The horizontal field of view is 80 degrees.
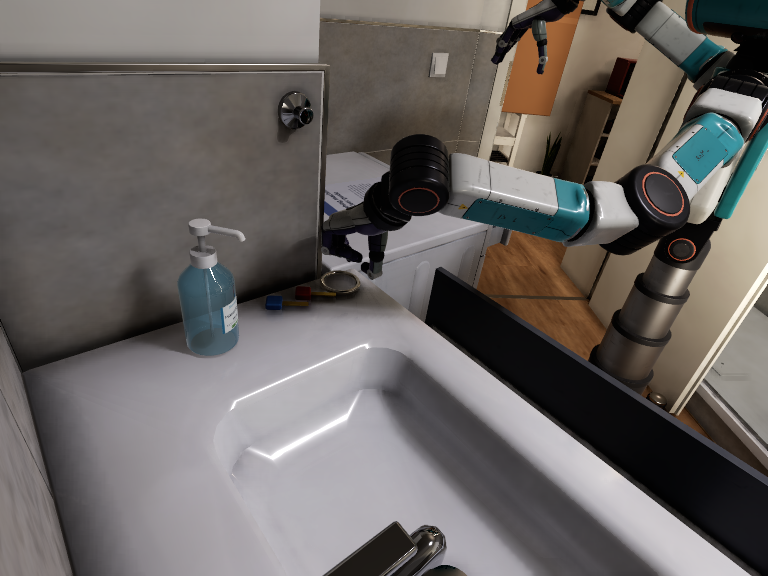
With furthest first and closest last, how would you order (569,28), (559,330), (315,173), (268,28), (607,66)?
(607,66), (569,28), (559,330), (315,173), (268,28)

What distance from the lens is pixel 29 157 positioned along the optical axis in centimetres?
45.5

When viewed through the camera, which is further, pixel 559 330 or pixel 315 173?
pixel 559 330

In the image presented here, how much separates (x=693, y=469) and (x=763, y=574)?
0.504ft

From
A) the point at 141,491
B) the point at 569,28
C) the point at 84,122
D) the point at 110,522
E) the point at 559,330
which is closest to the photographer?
the point at 110,522

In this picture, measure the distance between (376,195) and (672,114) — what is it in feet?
6.33

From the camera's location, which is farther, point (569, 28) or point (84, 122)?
point (569, 28)

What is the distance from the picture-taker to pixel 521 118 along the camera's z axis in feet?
11.26

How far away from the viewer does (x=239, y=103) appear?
0.56 meters

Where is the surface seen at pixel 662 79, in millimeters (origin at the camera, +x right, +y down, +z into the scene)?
(1230, -921, 2036)

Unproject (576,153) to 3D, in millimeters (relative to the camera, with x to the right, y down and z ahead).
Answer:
(1611, -1126, 3857)

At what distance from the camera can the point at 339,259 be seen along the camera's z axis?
95.1 cm

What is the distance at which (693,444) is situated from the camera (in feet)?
2.15

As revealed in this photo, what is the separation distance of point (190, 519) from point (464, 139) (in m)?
1.83

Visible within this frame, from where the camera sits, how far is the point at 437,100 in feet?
5.81

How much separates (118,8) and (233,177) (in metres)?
0.21

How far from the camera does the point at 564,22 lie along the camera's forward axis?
3.10 m

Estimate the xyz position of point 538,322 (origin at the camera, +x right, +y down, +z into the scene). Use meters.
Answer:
(0.774, 0.173, 2.309)

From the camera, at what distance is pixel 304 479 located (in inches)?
22.44

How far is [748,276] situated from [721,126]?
1.12 meters

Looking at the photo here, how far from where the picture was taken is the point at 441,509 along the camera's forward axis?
21.97 inches

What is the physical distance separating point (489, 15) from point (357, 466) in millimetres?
1731

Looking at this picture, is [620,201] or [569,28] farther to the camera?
[569,28]
